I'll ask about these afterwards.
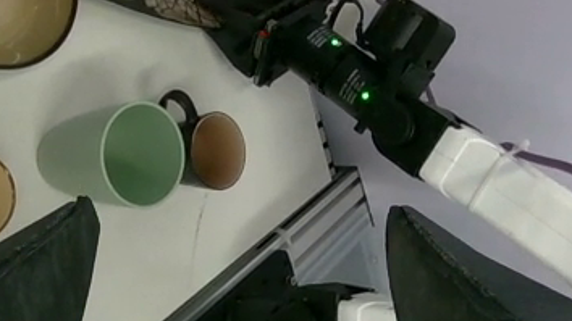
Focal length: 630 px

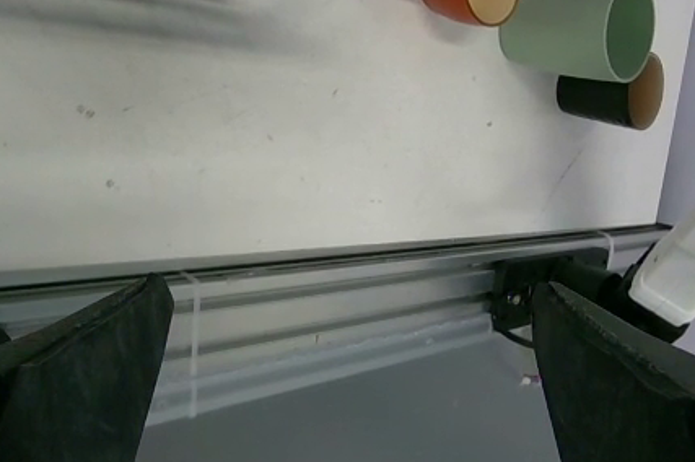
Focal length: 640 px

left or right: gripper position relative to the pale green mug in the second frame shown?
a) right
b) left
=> b)
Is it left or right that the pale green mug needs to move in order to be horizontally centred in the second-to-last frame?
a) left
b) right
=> b)
